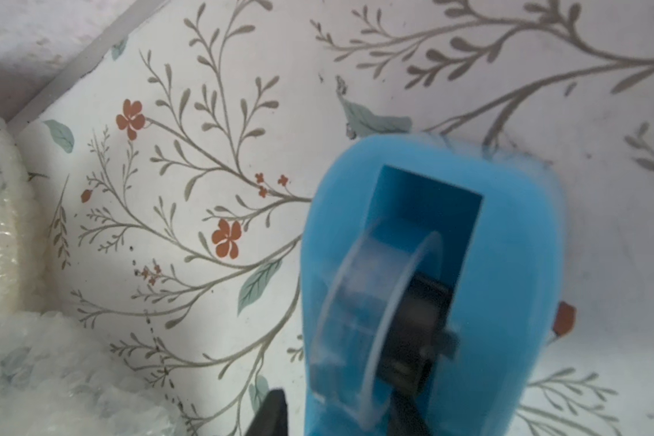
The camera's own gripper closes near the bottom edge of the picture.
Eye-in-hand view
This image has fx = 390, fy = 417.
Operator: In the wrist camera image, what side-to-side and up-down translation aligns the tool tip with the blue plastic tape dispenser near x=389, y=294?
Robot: 10 mm right and 37 mm up
